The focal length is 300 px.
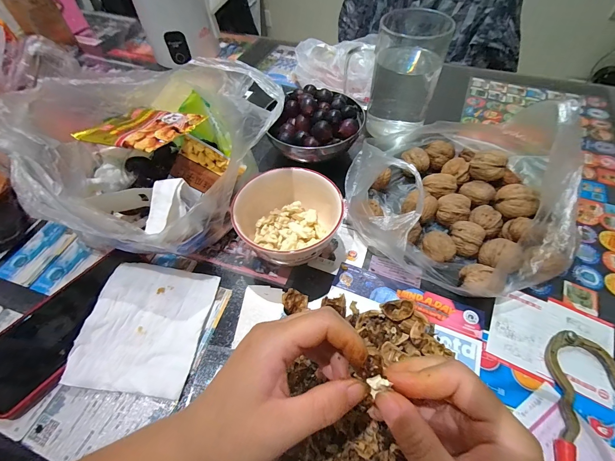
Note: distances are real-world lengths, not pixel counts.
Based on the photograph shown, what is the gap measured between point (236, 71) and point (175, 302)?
0.258 m

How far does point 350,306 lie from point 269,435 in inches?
7.12

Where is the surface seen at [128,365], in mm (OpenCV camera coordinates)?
(-168, 126, 276)

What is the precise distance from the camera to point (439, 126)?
391 mm

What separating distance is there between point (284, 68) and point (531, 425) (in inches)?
25.62

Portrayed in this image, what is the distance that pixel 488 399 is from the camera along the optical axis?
137 mm

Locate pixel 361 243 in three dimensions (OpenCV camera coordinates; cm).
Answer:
(6.5, 1.5, 35.7)

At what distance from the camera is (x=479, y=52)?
94.3 cm

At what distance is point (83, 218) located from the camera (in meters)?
0.263

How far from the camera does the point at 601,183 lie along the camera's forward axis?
1.317 ft

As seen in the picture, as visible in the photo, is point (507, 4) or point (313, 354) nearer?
point (313, 354)

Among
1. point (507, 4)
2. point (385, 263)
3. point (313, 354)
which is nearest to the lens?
point (313, 354)

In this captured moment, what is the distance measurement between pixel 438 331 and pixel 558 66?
1.991m

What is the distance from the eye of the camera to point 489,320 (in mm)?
298

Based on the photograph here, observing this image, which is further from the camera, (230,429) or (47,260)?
(47,260)

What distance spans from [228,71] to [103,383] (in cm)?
33.5

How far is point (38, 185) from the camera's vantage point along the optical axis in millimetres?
262

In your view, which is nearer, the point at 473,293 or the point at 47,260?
the point at 473,293

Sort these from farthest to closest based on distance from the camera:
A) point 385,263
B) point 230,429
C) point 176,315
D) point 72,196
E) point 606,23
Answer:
point 606,23
point 385,263
point 176,315
point 72,196
point 230,429

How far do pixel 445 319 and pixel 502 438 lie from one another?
17.8 cm

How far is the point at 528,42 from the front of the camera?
61.15 inches

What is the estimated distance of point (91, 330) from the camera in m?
0.284

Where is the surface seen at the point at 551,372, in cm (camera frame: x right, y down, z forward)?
(21.9, 12.8, 26.5)
